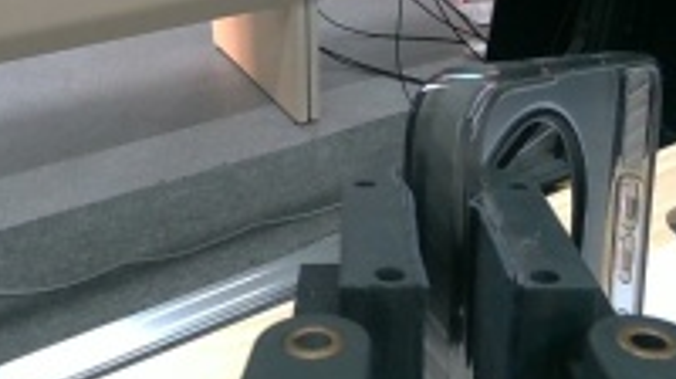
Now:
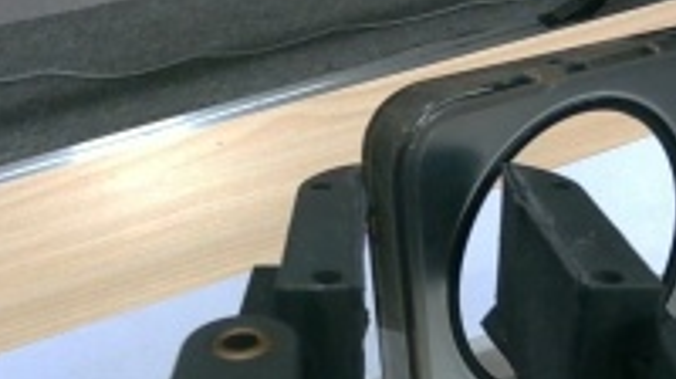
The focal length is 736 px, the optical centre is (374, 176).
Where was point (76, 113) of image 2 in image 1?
[7, 330]
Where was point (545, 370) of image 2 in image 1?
on the gripper
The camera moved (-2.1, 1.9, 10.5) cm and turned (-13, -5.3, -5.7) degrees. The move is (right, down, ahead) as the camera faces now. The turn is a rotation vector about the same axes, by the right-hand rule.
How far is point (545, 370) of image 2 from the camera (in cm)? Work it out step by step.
Match in image 1: it moves with the camera, so can't triangulate
Depth by eye ≈ 8.6 cm
